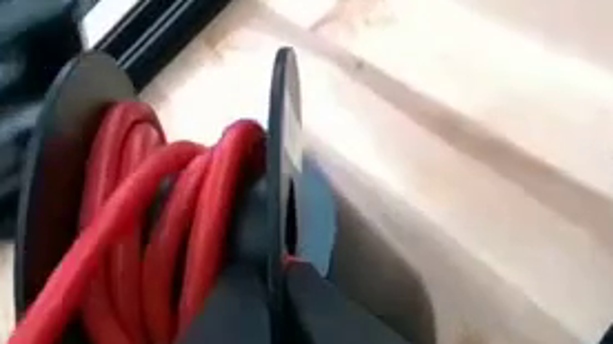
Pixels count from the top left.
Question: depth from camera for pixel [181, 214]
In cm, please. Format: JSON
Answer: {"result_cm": 10.6}

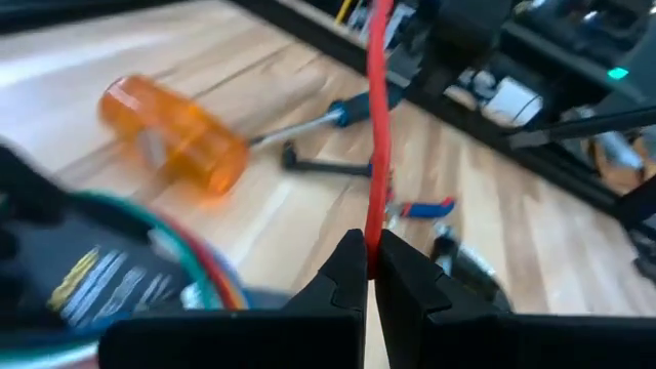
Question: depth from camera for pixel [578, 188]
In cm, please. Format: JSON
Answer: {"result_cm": 51.1}

